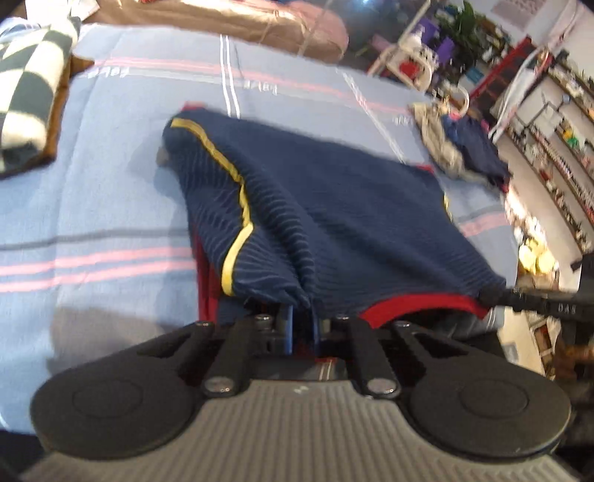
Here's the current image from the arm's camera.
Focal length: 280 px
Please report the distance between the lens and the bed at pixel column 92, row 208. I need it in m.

Approx. 0.165 meters

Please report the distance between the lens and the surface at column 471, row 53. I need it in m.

Approx. 2.064 meters

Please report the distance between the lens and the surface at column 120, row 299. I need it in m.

Approx. 0.147 meters

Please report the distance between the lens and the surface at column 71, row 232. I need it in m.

Approx. 0.147 meters

